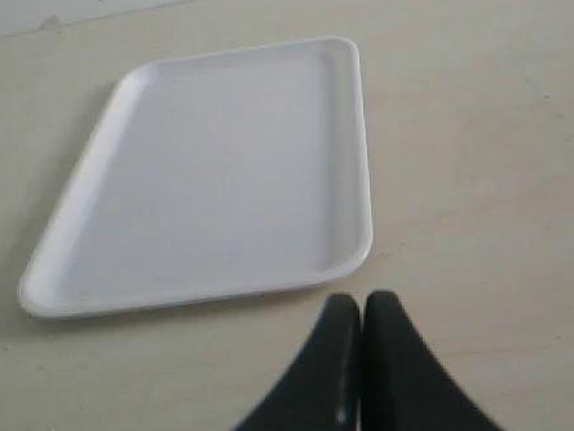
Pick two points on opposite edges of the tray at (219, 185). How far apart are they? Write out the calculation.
Real span ≈ 19.4 cm
Edges: (62, 196), (366, 156)
Span in pixels = sqrt((366 - 62)^2 + (196 - 156)^2) = 307 px
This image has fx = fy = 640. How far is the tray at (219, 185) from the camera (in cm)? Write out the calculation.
Distance from the camera = focal length * real span / span in pixels = 640 * 19.4 / 307 = 40.4 cm
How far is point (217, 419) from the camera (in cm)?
28.2
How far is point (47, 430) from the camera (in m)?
0.29
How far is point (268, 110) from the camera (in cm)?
46.5
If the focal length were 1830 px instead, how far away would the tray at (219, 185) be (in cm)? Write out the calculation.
Distance from the camera = focal length * real span / span in pixels = 1830 * 19.4 / 307 = 115.6 cm
